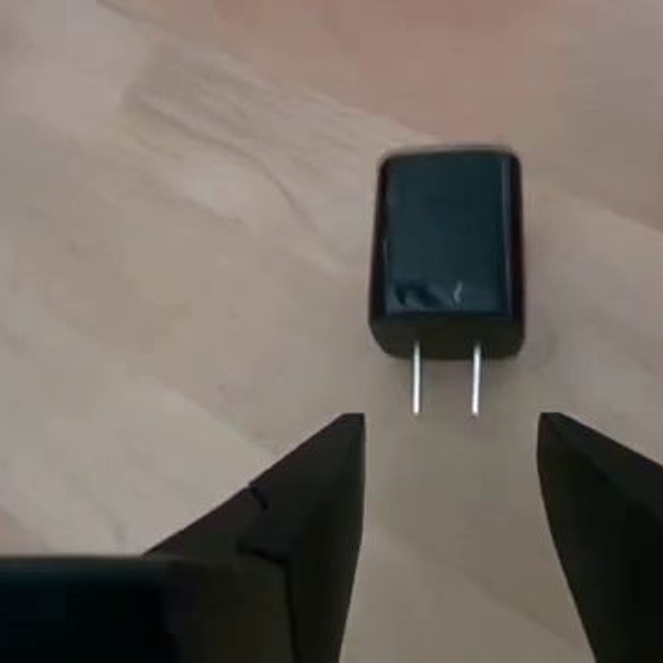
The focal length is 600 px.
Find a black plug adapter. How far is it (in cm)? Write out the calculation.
Position in the image: (446, 264)
Edge pixels: (371, 281), (523, 281)
Size in the image = 523 - 371 = 152 px
Physical size ≈ 3.0 cm
Distance from the camera = focal length × physical size / size in the image = 600 × 3.0 / 152 = 11.8 cm
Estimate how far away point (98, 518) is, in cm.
14.4
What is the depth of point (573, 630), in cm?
11.8
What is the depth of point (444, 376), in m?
0.140
